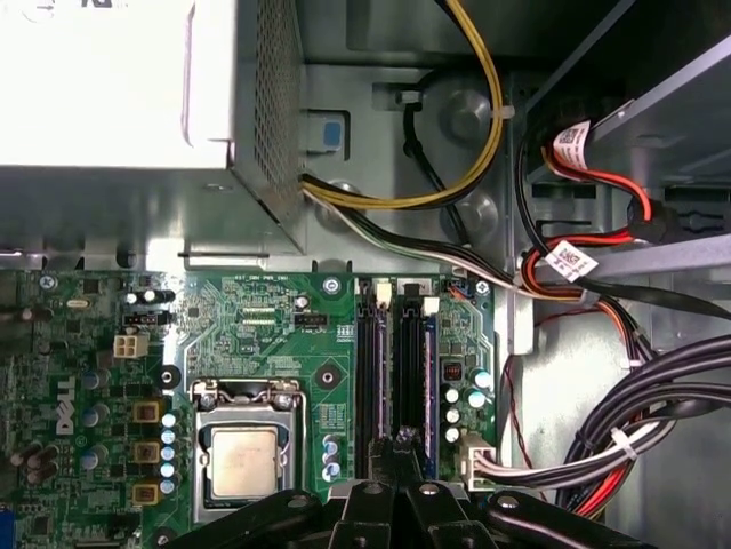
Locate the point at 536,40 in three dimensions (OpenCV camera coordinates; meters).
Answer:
(0.078, -0.109, 0.203)

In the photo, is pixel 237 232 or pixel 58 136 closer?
pixel 58 136

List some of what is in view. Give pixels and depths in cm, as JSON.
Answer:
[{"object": "grey power supply", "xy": [127, 103], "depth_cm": 7.5}, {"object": "processor socket", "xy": [242, 459], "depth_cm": 20.5}, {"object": "white connector", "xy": [476, 461], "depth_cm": 19.3}]

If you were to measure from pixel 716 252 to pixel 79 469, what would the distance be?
0.840ft

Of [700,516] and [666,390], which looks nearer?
[666,390]

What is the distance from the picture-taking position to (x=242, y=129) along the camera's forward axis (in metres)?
0.083

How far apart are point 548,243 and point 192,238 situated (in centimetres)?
14.1

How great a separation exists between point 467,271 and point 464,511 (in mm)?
129

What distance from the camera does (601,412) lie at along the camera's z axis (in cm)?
17.4

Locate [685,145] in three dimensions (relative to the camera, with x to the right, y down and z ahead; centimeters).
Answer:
(12.2, -5.1, 17.0)

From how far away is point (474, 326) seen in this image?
0.720 ft

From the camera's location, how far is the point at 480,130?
0.773ft

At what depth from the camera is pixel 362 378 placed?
0.696ft

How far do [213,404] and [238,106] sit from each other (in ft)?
0.537

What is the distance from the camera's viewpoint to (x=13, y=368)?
208 millimetres

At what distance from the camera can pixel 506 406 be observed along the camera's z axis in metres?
0.227

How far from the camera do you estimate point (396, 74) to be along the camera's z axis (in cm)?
23.4
